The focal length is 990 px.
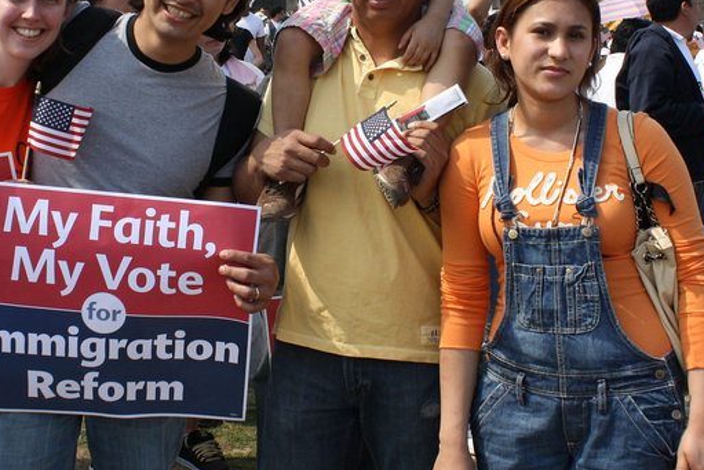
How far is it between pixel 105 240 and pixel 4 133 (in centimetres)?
42

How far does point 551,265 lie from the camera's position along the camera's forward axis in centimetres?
227

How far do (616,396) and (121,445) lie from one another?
119cm

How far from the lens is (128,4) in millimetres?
4268

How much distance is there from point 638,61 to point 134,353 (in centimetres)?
384

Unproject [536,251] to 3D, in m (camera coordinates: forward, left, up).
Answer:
(2.28, -0.42, -0.04)

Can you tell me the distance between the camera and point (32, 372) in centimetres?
243

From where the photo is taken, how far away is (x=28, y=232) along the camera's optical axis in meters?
2.40

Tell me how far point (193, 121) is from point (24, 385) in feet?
2.53

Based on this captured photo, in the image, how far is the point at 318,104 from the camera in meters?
2.58

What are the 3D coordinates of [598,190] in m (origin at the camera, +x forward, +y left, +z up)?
(2.27, -0.56, 0.10)

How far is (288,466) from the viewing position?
254 cm

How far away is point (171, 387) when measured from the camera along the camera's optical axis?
2535 mm

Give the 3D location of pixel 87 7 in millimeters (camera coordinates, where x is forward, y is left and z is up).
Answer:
(2621, 717, 614)

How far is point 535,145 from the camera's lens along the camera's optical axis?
236 cm

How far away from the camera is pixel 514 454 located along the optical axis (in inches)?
91.6

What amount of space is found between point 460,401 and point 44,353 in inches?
40.1

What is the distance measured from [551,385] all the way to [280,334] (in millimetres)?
698
